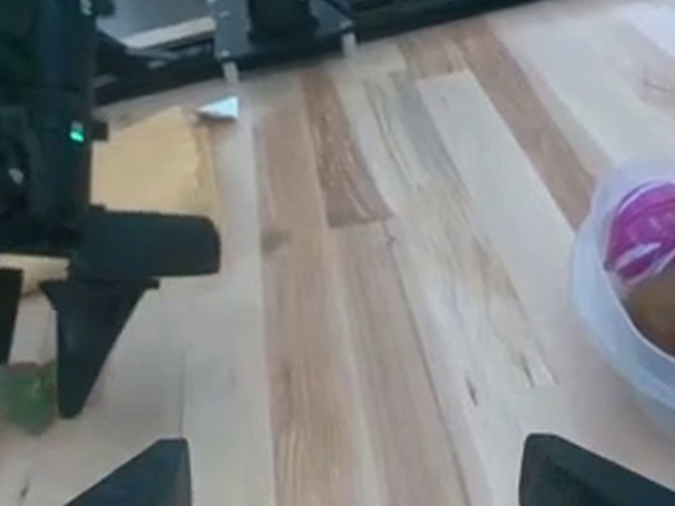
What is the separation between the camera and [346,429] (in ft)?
1.18

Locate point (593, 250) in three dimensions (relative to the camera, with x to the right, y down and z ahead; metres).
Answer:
(0.111, 0.000, 0.357)

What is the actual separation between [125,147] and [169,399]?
0.28m

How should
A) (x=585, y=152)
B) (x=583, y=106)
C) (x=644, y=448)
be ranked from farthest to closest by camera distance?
(x=583, y=106)
(x=585, y=152)
(x=644, y=448)

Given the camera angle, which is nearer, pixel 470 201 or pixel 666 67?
pixel 470 201

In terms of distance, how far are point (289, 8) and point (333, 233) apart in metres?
0.31

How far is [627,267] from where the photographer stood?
1.157 ft

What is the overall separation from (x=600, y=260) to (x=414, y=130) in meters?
0.26

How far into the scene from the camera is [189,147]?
0.58 m

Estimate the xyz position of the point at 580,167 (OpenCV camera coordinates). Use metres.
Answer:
(0.146, -0.051, 0.501)

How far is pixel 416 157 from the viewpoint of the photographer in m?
0.55

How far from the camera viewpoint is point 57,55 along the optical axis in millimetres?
350

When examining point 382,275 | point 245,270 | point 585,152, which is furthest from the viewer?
point 585,152

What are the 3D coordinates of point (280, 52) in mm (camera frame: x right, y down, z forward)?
(-52, -173, 713)

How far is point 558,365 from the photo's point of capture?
1.206 feet

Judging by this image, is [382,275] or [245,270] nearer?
[382,275]

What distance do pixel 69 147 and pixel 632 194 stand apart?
0.25 m

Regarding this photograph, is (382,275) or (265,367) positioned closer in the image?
(265,367)

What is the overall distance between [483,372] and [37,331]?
0.863ft

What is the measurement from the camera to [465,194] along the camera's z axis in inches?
19.65

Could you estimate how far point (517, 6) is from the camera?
732 mm

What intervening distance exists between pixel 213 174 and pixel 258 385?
8.95 inches

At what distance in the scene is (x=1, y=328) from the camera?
402mm
